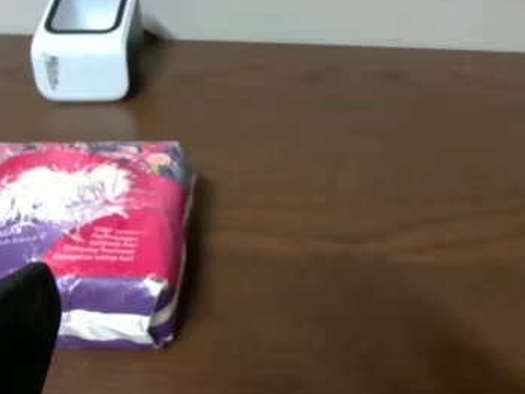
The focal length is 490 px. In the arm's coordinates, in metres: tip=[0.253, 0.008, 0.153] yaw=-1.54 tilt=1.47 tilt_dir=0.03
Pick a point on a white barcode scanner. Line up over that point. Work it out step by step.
White barcode scanner: at (86, 37)
Spot straight below the gripper: below the image
Gap right in the image ≈ -0.194 m
Gap up in the image ≈ 0.367 m
Image right, in the arm's axes = (cos(yaw), sin(yaw)) = (cos(-1.54), sin(-1.54)) = (0.031, -1.000)
Image up, in the arm's axes = (-sin(yaw), cos(yaw)) = (1.000, 0.031)
Move = gap right · image right + gap up · image up = -0.194 · (0.031, -1.000) + 0.367 · (1.000, 0.031) = (0.361, 0.205) m
Goal = tip + move = (0.253, 0.008) + (0.361, 0.205) = (0.614, 0.213) m
Distance to move = √(0.361² + 0.205²) = 0.415 m
Lined up to begin with (within 0.02 m)? 0.415 ≥ 0.02, so no
